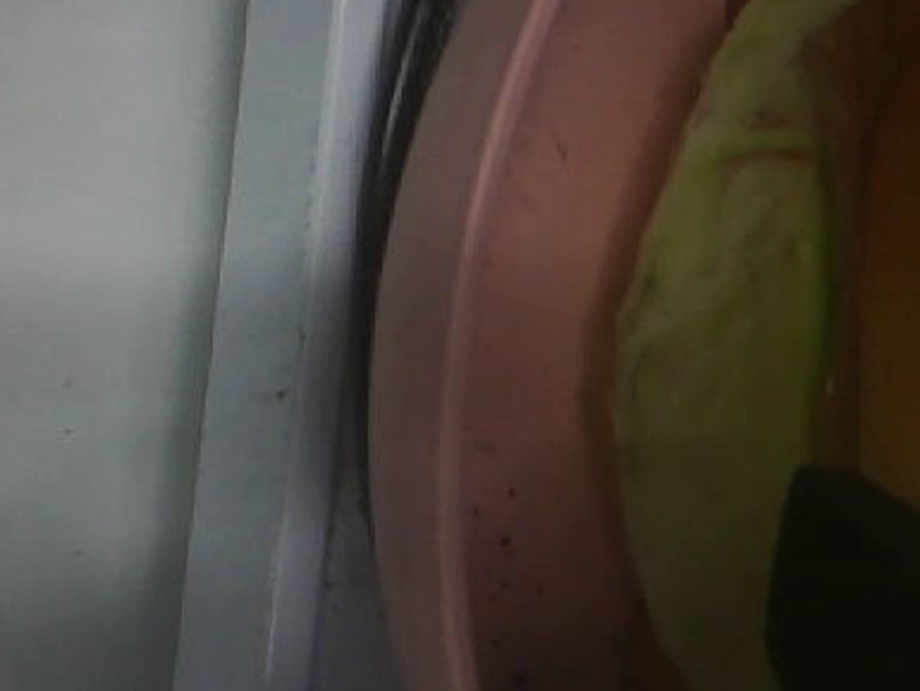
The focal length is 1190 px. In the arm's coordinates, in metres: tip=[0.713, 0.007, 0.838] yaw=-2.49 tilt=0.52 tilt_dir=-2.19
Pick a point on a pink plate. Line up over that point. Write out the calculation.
Pink plate: pixel (593, 10)
Going straight down, the gripper lands at: (75, 320)
Offset right in the picture ~ 0.066 m
Offset up in the picture ~ 0.053 m
Picture right, in the arm's axes = (cos(yaw), sin(yaw)) = (cos(-2.49), sin(-2.49)) = (-0.795, -0.606)
Picture up, in the arm's axes = (-sin(yaw), cos(yaw)) = (0.606, -0.795)
Move = offset right * picture right + offset up * picture up = 0.066 * (-0.795, -0.606) + 0.053 * (0.606, -0.795) = (-0.020, -0.082) m
Target = tip + move = (0.713, 0.007) + (-0.020, -0.082) = (0.693, -0.075) m
Length of the move = sqrt((-0.020)**2 + (-0.082)**2) = 0.084 m
Lined up already (within 0.02 m)? 0.084 >= 0.02, so no
